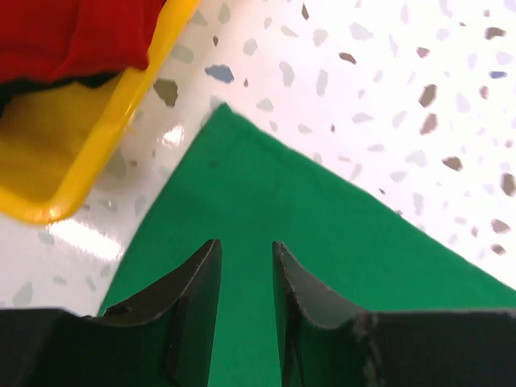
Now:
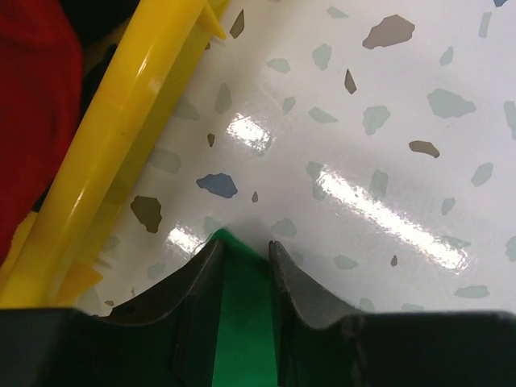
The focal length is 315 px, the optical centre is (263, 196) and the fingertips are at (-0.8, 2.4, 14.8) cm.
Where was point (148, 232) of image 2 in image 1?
[167, 106]
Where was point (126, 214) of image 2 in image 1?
[150, 92]
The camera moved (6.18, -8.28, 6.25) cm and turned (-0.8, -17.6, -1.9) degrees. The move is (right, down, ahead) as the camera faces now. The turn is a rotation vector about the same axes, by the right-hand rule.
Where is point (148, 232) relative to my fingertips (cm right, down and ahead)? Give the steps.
Same point in image 1: (167, 106)
Lens distortion: small
With the camera's turn undone = (167, 106) rotated by (0.8, 17.6, 1.9) degrees = (269, 104)
Shift in y = 104 - 232 = -128 px
Pixels from centre = 104 - 196 = -92 px
Depth = (focal length * move down - pixels from centre * move ahead) / shift = (315 * (-8.28) - (-92) * 6.25) / (-128) = (-2608.2 - (-575)) / (-128) = -2033.2 / (-128) = 15.9 cm
Right of the camera = (x - centre x) * depth / focal length = (148 - 263) * 15.9 / 315 = -5.8 cm
Down from the camera = (y - centre y) * depth / focal length = (232 - 196) * 15.9 / 315 = 1.8 cm
From the fingertips = (right, down, depth) - fingertips = (-5.8, 1.8, 15.9) - (-0.8, 2.4, 14.8) = (-5.0, -0.6, 1.1) cm
Is that point where the fingertips would close? maybe
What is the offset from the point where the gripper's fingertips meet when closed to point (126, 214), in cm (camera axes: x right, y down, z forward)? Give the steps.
Same point in image 1: (150, 92)
Lens distortion: small
With the camera's turn undone = (150, 92) rotated by (0.8, 17.6, 1.9) degrees = (254, 91)
Shift in x = 254 - 126 = 128 px
Pixels from centre = 254 - 263 = -9 px
Depth = (focal length * move right - pixels from centre * move ahead) / shift = (315 * 6.18 - (-9) * 6.25) / 128 = (1946.7 - (-56.25)) / 128 = 2002.95 / 128 = 15.6 cm
Right of the camera = (x - centre x) * depth / focal length = (126 - 263) * 15.6 / 315 = -6.8 cm
Down from the camera = (y - centre y) * depth / focal length = (214 - 196) * 15.6 / 315 = 0.9 cm
From the fingertips = (right, down, depth) - fingertips = (-6.8, 0.9, 15.6) - (-0.8, 2.4, 14.8) = (-6.0, -1.5, 0.8) cm
Is that point where the fingertips would close? no
